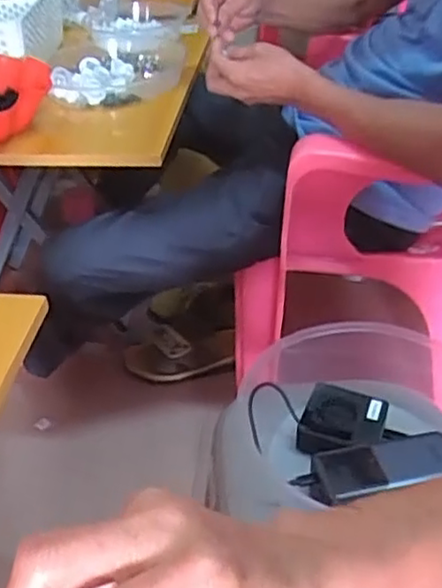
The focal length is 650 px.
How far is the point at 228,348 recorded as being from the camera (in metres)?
1.26

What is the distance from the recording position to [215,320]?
1.26 m

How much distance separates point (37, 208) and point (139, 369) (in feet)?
1.13

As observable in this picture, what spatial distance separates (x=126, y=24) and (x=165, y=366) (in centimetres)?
66.9

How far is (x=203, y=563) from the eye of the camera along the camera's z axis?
0.19m

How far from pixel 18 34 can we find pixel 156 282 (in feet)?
1.43

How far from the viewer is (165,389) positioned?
117.0cm

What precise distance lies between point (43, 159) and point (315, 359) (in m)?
0.43

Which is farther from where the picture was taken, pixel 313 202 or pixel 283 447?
pixel 313 202

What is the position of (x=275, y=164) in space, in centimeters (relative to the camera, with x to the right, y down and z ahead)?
(8.6, -21.0, 106.2)

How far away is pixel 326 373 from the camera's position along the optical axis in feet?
2.64

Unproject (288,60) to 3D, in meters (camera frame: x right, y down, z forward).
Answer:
(0.084, -0.294, 0.825)

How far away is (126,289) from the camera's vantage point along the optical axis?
0.86m

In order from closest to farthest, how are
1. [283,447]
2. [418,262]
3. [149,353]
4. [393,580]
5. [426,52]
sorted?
[393,580] → [283,447] → [426,52] → [418,262] → [149,353]

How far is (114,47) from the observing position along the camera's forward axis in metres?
1.09

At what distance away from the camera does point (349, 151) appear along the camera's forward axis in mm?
775

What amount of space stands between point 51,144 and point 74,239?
0.14 metres

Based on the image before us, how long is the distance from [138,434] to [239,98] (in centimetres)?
54.3

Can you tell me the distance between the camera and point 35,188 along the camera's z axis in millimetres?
1095

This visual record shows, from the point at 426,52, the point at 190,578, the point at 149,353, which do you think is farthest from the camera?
the point at 149,353

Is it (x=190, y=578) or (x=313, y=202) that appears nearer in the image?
(x=190, y=578)

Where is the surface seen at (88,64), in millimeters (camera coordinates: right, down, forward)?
(-211, -367, 1014)

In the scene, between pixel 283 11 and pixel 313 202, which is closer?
pixel 313 202
